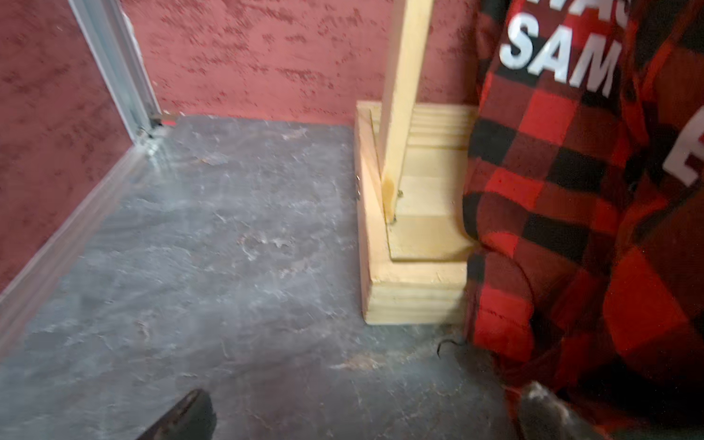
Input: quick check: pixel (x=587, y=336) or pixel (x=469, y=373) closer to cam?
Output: Pixel (x=587, y=336).
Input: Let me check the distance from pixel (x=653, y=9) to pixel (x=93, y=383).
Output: 39.9 centimeters.
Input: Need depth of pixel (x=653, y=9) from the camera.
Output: 17.8 centimeters.
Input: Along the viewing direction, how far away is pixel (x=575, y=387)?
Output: 18.3 centimeters.
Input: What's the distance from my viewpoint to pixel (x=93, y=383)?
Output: 20.3 centimeters.
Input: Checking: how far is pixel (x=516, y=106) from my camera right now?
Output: 27.5 centimeters.
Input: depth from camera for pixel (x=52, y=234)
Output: 33.8 centimeters.
